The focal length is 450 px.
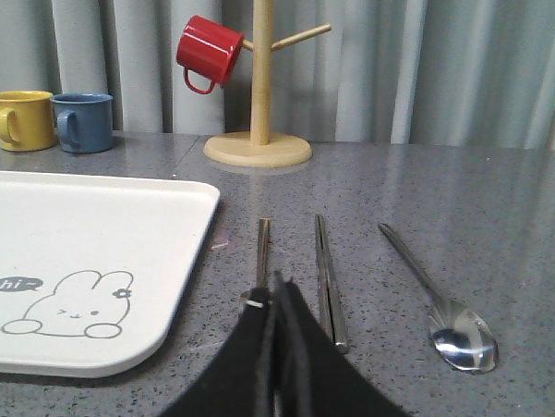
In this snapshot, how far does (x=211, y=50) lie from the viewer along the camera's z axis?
55.3cm

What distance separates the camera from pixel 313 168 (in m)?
0.575

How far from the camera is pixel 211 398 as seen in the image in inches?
2.70

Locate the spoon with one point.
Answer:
[440,303]

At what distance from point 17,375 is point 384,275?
23.5 cm

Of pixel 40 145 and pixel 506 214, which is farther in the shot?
pixel 40 145

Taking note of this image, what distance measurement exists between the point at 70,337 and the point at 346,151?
48.6 cm

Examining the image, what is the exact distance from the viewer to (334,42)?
662 millimetres

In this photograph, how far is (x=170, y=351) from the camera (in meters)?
0.249

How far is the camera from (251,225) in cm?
40.6

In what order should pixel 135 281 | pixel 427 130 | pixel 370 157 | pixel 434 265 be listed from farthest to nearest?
1. pixel 427 130
2. pixel 370 157
3. pixel 434 265
4. pixel 135 281

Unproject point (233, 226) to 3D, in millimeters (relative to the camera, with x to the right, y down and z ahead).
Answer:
(-39, 16, 402)

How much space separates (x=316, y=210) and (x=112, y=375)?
0.850 ft

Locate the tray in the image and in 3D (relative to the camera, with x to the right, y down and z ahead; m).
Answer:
(86, 226), at (-0.161, 0.016, 0.383)

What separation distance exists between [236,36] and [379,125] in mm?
268

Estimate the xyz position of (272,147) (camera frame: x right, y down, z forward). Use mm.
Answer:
(-6, -83, 613)

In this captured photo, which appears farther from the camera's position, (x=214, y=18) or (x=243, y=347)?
(x=214, y=18)

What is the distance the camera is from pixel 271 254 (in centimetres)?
35.6

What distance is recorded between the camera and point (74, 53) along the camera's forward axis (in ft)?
2.169

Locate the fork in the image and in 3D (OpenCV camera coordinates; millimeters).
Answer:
[262, 243], at (-12, 29, 372)
